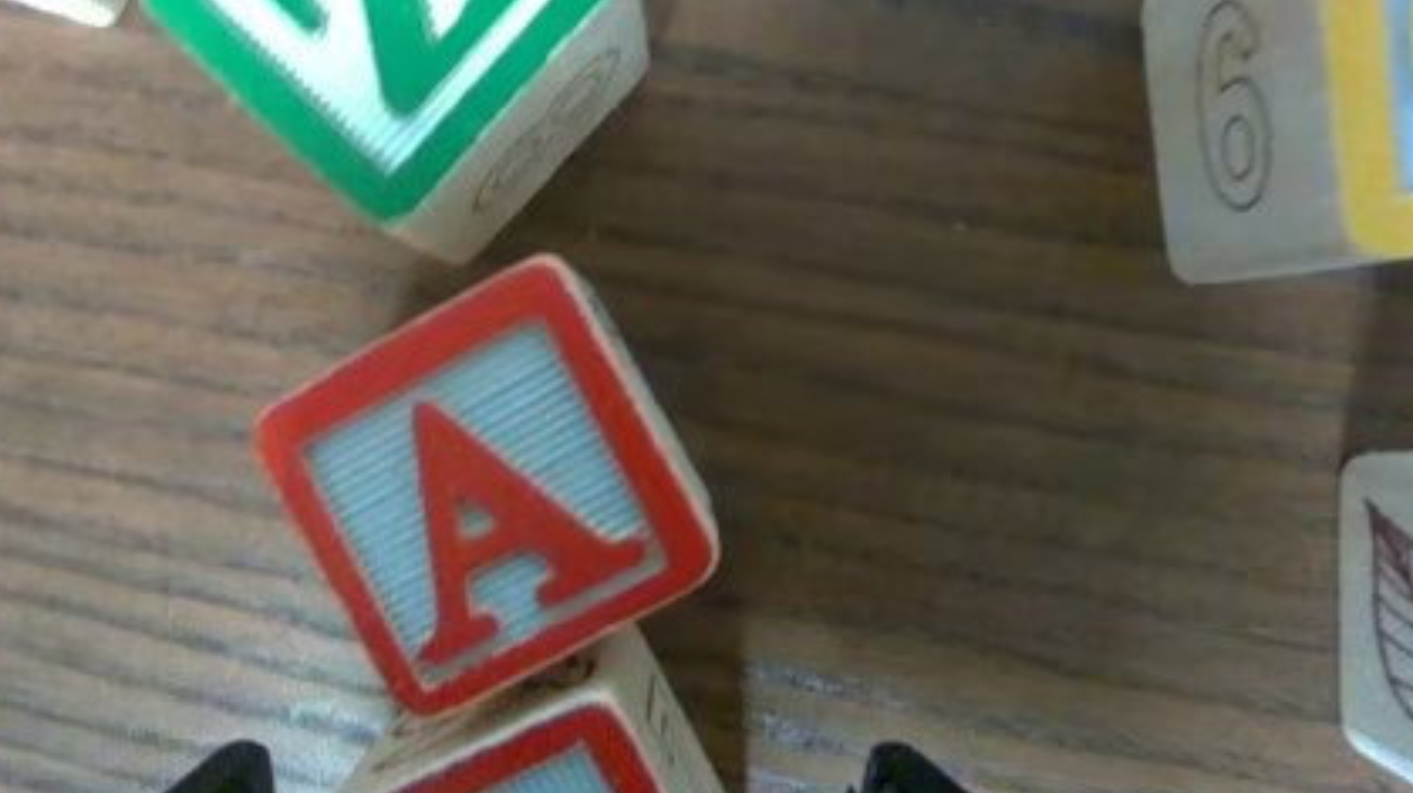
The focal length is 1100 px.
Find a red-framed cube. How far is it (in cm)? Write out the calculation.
Pixel: (483, 474)
Opposite edges: (331, 578), (652, 399)
Size in pixels = sqrt((652 - 331)**2 + (578 - 399)**2) = 368 px
Physical size ~ 3.0 cm
Distance from the camera = focal length * physical size / size in pixels = 1100 * 3.0 / 368 = 9.0 cm
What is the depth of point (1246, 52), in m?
0.089
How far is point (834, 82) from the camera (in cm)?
11.2
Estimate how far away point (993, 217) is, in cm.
11.0
